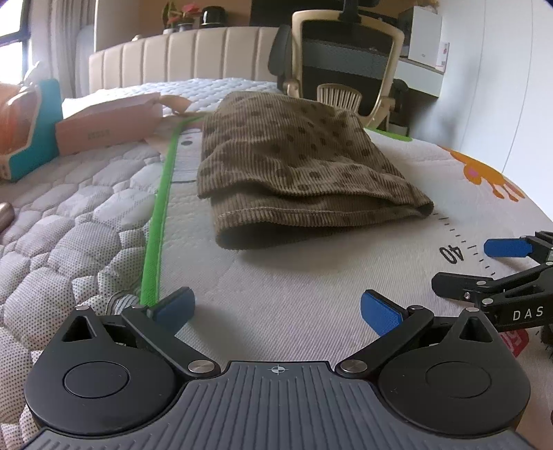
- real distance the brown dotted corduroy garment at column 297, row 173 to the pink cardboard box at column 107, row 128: 0.39 metres.
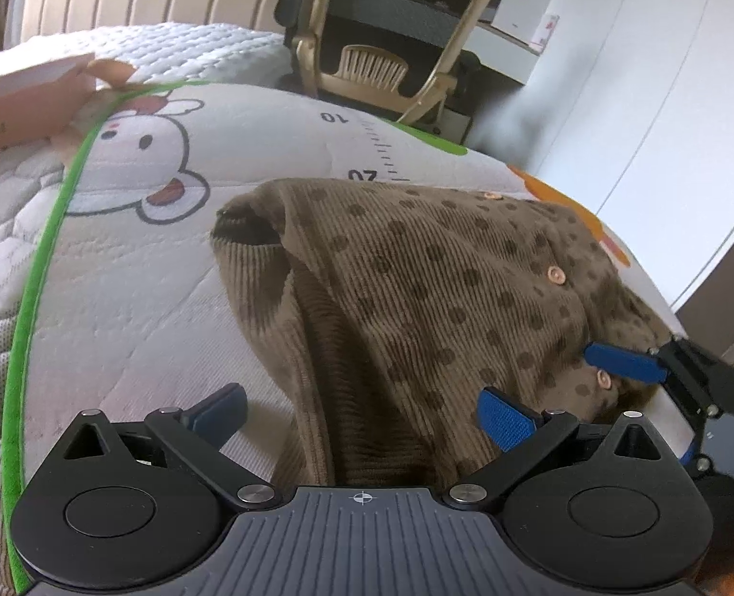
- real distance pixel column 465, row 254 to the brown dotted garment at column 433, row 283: 0.03 metres.
